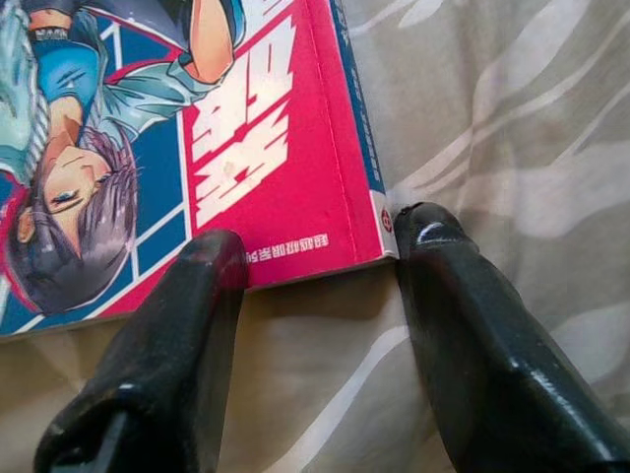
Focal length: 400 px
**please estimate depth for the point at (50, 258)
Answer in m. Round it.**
I'd say 0.12 m.

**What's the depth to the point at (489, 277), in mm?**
The depth is 78 mm.

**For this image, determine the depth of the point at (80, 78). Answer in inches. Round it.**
5 in from the camera.

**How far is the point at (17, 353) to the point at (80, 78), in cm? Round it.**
About 9 cm apart.

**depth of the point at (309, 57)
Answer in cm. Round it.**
Depth: 10 cm.

